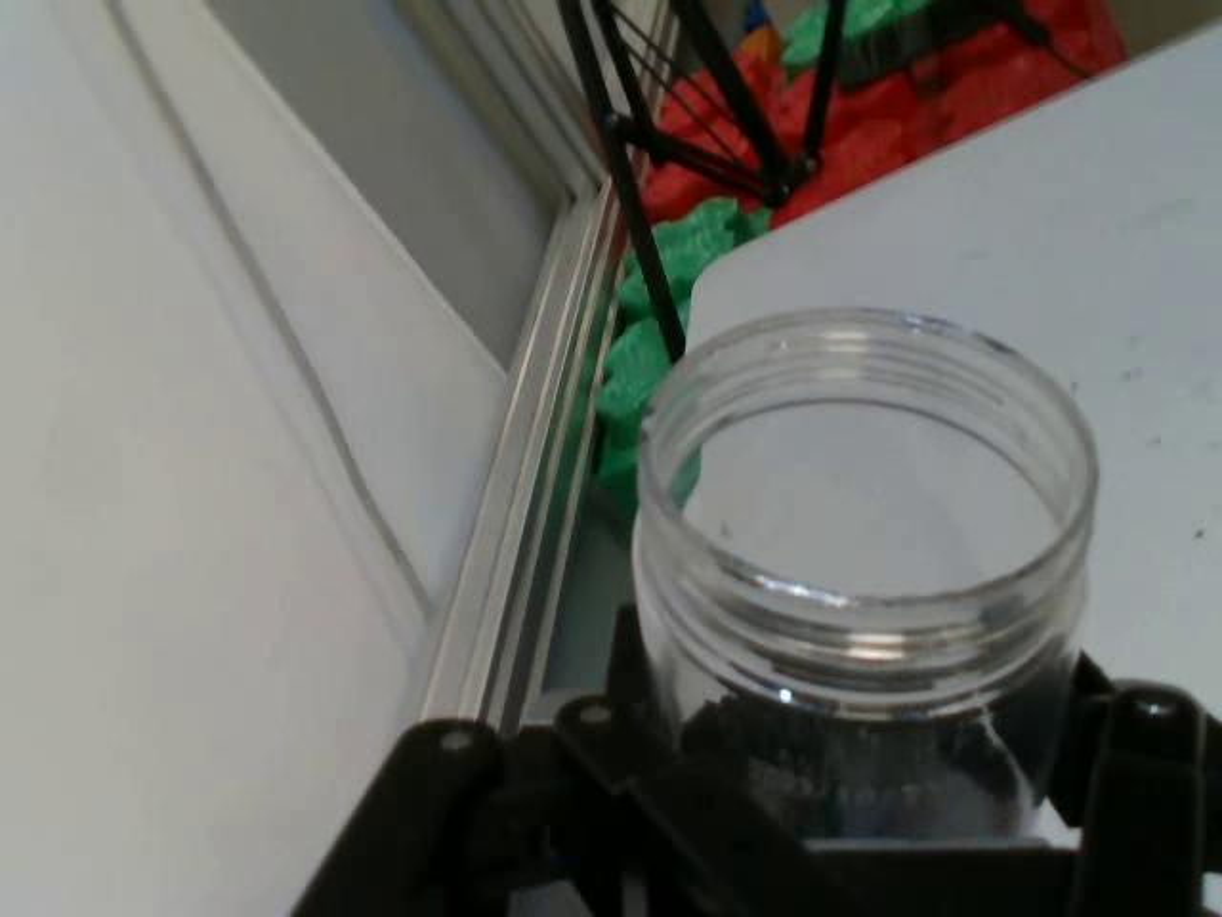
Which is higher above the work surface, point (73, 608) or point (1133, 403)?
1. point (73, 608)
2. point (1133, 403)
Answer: 1
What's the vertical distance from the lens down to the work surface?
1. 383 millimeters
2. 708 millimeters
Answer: 1
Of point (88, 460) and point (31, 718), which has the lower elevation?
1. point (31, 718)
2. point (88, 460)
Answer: 1
